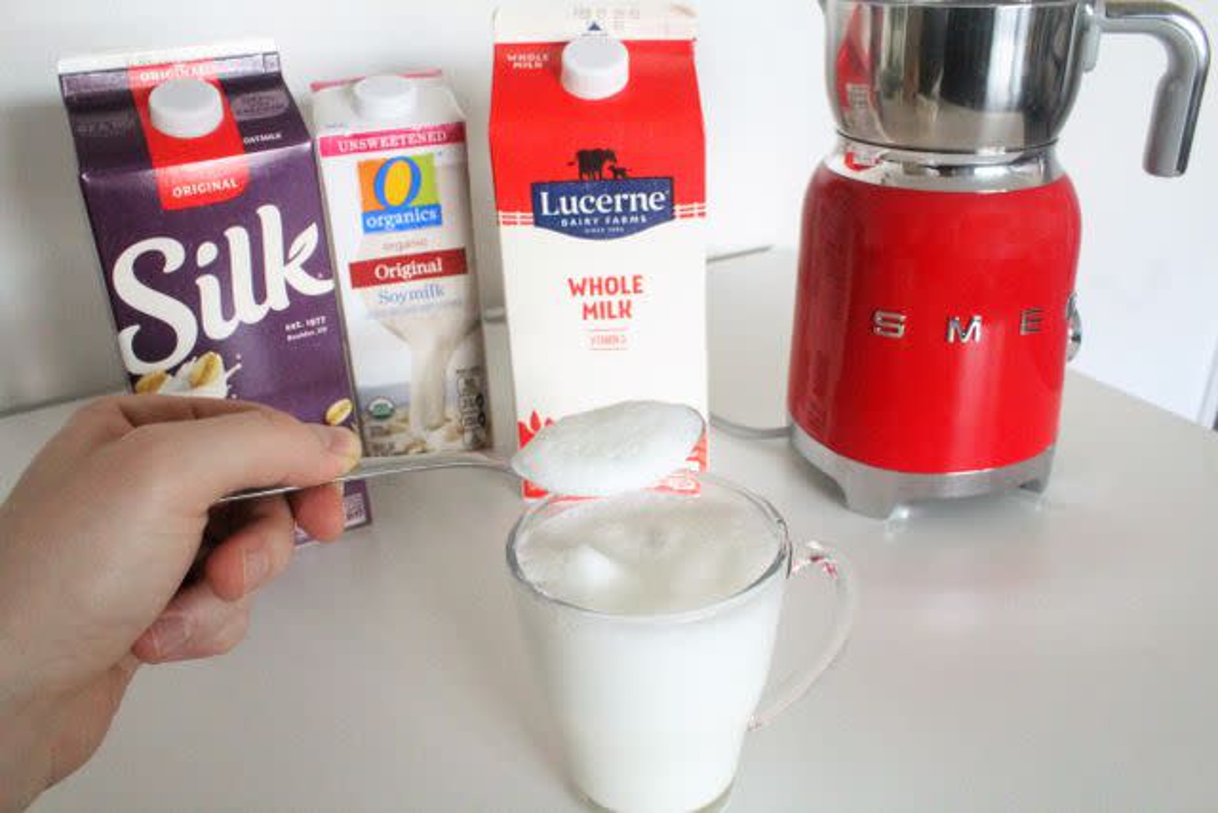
> Let me know the depth of the frother base. Give it in cm.
The range from the camera to the frother base is 80.6 cm.
> What's the as-the-crow-flies distance from the white o organics carton located at [404, 257] to the white carton cap located at [185, 107]? Give it in cm.
Measured in 3D, the distance from the white o organics carton located at [404, 257] to the white carton cap located at [185, 107] is 13.0 cm.
> Tell me the distance between the camera and the white o organics carton located at [404, 257]. Give it in cm.
The range from the camera to the white o organics carton located at [404, 257] is 81.3 cm.
> Looking at this photo, what's the depth of the red frother body? Give it in cm.
In this image, the depth of the red frother body is roughly 77.4 cm.
> How far would I have to move to get from the red frother body located at [933, 324] to the frother base located at [916, 486] in a straight line? Give it in cm.
The distance separating the red frother body located at [933, 324] and the frother base located at [916, 486] is roughly 8.4 cm.
> Find the real distance, not the image one, between the surface at [368, 23] and the surface at [754, 2]. Give it in cm.
As the crow flies, the surface at [368, 23] to the surface at [754, 2] is 26.0 cm.
> Depth to the white carton cap located at [185, 107], please. Give it in cm.
The distance from the camera to the white carton cap located at [185, 107] comes out to 74.6 cm.
> What's the depth to the surface at [73, 71]? Give it in cm.
The image puts the surface at [73, 71] at a depth of 76.3 cm.
